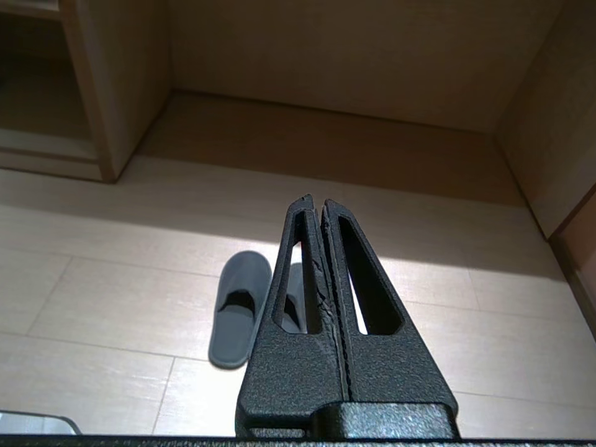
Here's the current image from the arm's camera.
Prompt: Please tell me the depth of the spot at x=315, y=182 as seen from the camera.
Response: 115.4 centimeters.

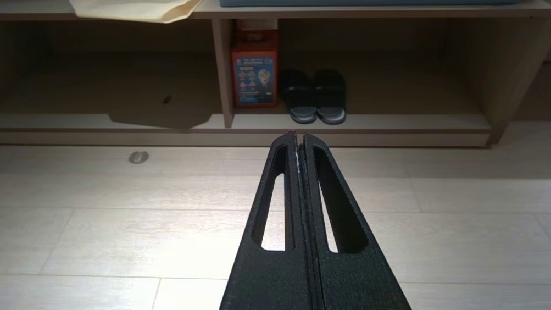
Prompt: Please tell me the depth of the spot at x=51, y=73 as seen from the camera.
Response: 129.4 centimeters.

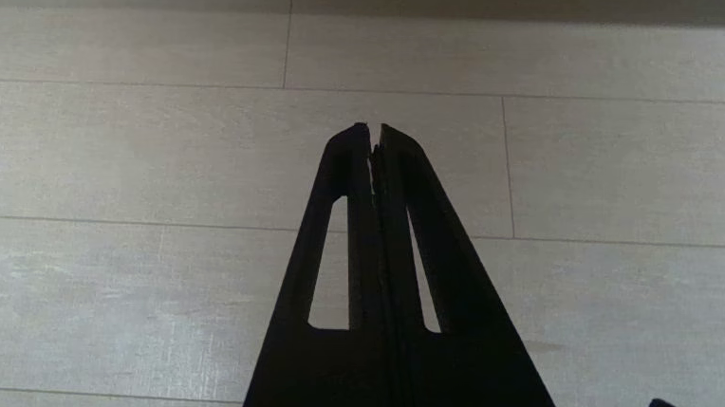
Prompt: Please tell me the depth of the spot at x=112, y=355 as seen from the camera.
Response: 66.7 centimeters.

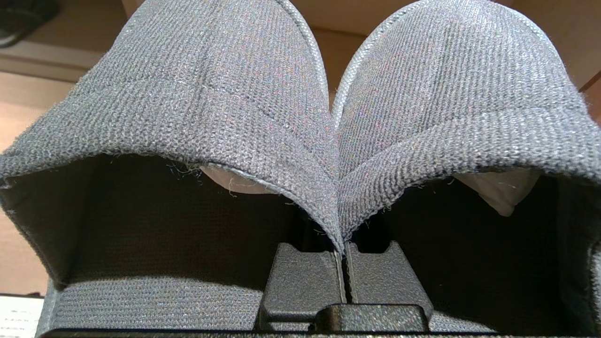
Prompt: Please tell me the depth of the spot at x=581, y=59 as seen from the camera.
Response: 80.7 centimeters.

